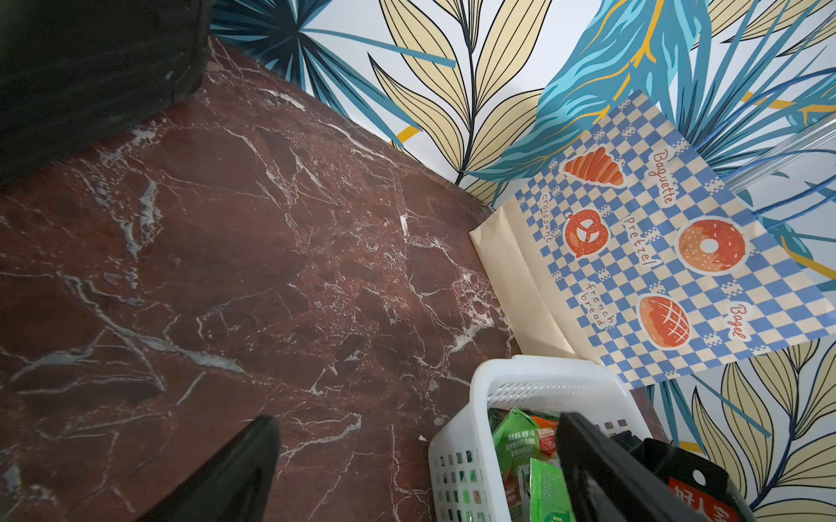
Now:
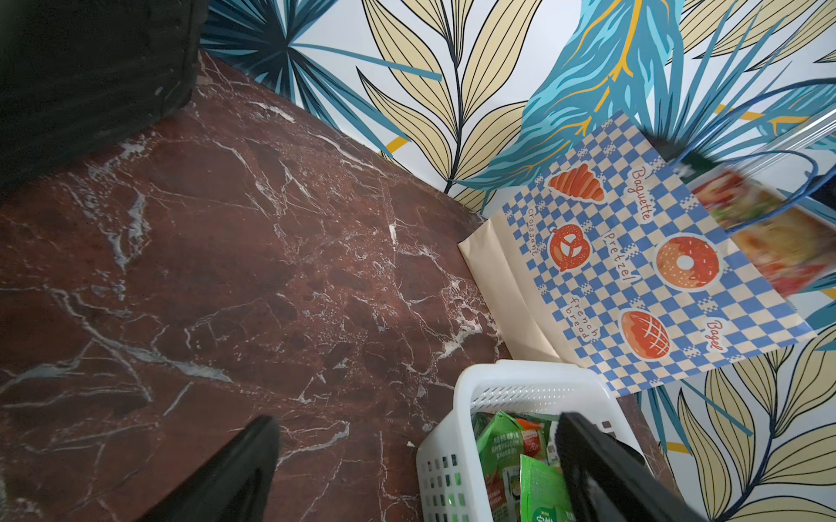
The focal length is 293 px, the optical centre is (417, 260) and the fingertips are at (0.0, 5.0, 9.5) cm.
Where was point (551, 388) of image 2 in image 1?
[565, 384]
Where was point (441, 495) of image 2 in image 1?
[455, 491]
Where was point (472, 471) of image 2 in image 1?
[489, 468]
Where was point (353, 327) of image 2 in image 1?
[365, 319]
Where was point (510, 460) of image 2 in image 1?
[525, 458]
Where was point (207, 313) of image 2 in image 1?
[218, 302]
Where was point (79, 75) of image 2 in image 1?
[89, 57]
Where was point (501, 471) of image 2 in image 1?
[516, 469]
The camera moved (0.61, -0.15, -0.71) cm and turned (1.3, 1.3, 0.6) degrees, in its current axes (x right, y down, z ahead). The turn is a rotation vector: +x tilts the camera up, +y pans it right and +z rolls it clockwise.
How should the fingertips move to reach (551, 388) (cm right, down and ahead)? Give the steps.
Match in image 1: (565, 384)
Lens distortion: small
With the camera's turn undone = (565, 384) rotated by (-1.3, -1.3, -0.6) degrees = (559, 389)
Shift in x = 559 - 551 = 8 px, too small to triangulate
Depth by eye: about 29.8 cm
Right of the camera: about 13.6 cm
Down from the camera: about 12.2 cm
From the fingertips = (right, down, depth) - fingertips = (13.6, 12.2, 29.8) - (0.0, 5.0, 9.5) = (13.6, 7.2, 20.3) cm
Would the fingertips close on that exact spot? no
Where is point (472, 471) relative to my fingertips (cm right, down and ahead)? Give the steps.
Match in image 1: (489, 468)
Lens distortion: small
With the camera's turn undone = (489, 468) rotated by (-1.3, -1.3, -0.6) degrees = (485, 476)
Shift in x = 485 - 472 = 13 px
Pixels from centre = 485 - 417 = 68 px
Depth = (focal length * move right - pixels from centre * move ahead) / shift = (293 * 0.61 - 68 * (-0.71)) / 13 = (178.73 - (-48.28)) / 13 = 227.01 / 13 = 17.5 cm
Right of the camera: about 3.3 cm
Down from the camera: about 11.8 cm
From the fingertips = (right, down, depth) - fingertips = (3.3, 11.8, 17.5) - (0.0, 5.0, 9.5) = (3.3, 6.8, 8.0) cm
Would the fingertips close on that exact spot? no
